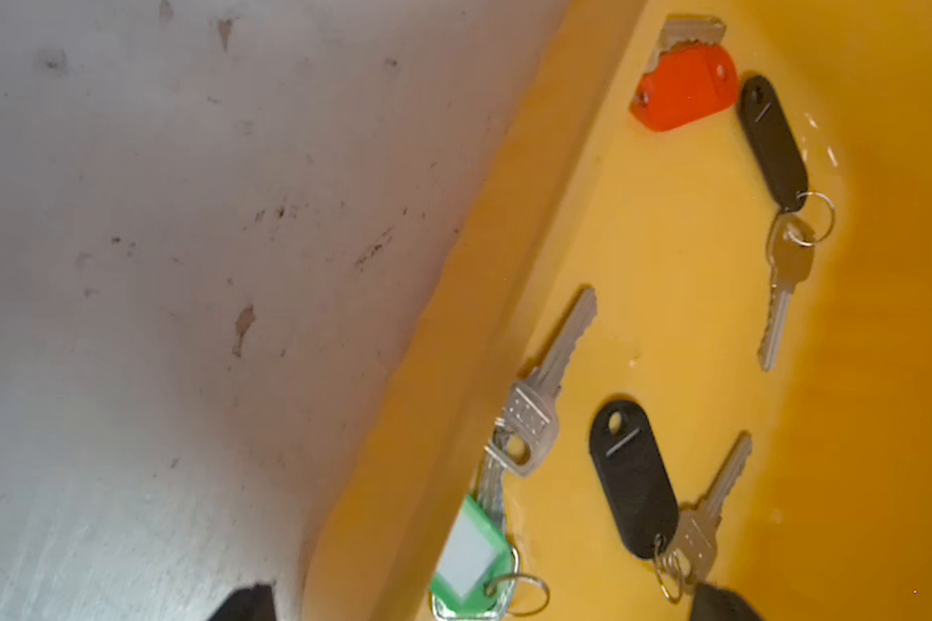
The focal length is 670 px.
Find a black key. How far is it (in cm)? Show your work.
Pixel: (763, 120)
Endpoints: (746, 79), (800, 208)
Size in pixels = √((800 − 746)² + (208 − 79)²) = 140 px
Real size ≈ 4.9 cm
Depth = focal length × real size ÷ size in pixels = 670 × 4.9 ÷ 140 = 23.5 cm
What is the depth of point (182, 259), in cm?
14.4
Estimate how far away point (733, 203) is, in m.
0.226
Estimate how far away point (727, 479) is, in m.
0.224
